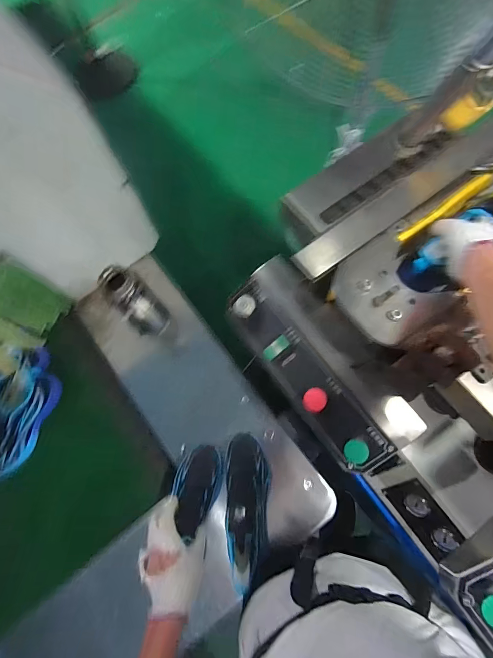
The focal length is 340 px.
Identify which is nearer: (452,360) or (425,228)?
(452,360)

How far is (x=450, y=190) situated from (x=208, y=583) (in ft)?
2.94

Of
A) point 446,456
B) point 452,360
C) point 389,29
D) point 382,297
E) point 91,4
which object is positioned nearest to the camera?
point 452,360

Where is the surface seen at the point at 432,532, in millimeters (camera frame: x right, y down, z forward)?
(388, 424, 711)

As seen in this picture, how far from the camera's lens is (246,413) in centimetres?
78.1

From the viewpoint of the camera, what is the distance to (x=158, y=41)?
2.01 meters

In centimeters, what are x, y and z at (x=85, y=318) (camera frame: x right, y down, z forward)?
(-41.4, -2.8, 87.3)

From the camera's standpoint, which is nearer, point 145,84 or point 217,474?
point 217,474

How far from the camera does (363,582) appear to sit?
482 millimetres

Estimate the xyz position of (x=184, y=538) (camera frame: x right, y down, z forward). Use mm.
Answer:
(-108, 363, 591)

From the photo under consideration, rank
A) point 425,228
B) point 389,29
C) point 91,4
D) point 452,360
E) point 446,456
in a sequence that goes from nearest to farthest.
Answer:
point 452,360 < point 425,228 < point 446,456 < point 389,29 < point 91,4

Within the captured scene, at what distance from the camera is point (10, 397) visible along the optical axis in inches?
29.47

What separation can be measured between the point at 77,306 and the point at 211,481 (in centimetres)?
55.3

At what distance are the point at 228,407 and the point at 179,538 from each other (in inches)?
11.11

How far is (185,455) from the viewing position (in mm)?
762

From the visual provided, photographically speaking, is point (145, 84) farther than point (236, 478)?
Yes

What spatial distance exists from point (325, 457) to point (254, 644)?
0.36 m

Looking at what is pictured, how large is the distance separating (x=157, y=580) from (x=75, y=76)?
2.59m

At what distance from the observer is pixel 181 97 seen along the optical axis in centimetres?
201.8

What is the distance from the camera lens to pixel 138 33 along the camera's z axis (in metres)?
1.99

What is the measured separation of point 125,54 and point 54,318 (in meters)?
2.02

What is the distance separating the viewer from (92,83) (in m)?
2.10

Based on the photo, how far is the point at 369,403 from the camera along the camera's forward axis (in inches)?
24.03
